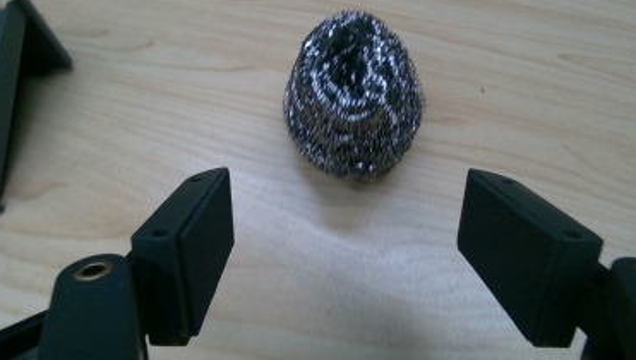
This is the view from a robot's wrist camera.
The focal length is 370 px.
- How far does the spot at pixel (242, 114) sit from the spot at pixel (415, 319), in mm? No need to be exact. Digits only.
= 121
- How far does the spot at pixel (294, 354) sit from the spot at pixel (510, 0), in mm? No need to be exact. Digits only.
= 229
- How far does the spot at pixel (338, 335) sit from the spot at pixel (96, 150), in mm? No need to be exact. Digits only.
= 138
